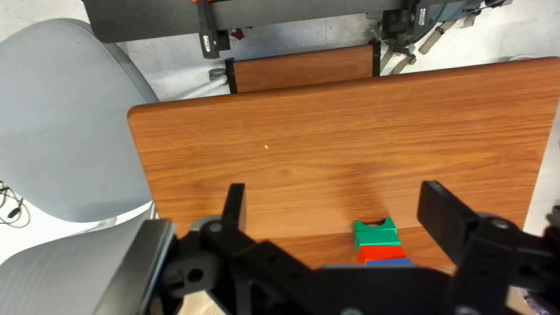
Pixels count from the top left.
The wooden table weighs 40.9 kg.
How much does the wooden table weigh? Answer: The wooden table weighs 40.9 kg.
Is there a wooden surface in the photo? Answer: Yes, there is a wooden surface in the photo.
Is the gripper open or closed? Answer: The gripper is open.
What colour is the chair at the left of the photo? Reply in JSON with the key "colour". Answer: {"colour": "grey"}
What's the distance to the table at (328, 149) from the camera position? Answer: 18.7 in
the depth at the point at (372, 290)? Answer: 3.4 in
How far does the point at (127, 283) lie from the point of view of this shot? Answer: 3.4 in
